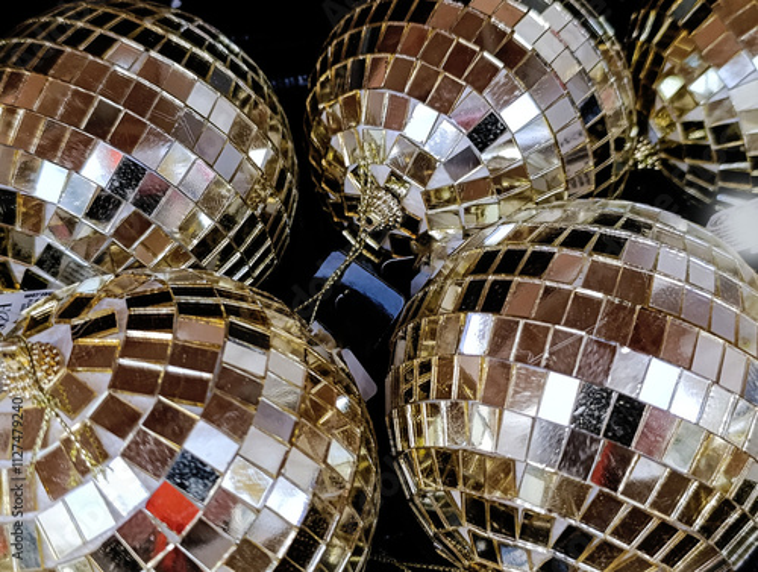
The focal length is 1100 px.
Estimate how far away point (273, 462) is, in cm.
19.5
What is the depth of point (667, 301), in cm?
20.1
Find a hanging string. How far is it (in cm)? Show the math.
Location: (367, 222)
Edge pixels: (310, 323), (382, 188)
Size in pixels = √((382 − 310)² + (323 − 188)²) = 153 px
True size ≈ 3.3 cm
Distance from the camera = focal length × true size ÷ size in pixels = 1100 × 3.3 ÷ 153 = 23.7 cm
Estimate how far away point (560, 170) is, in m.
0.231
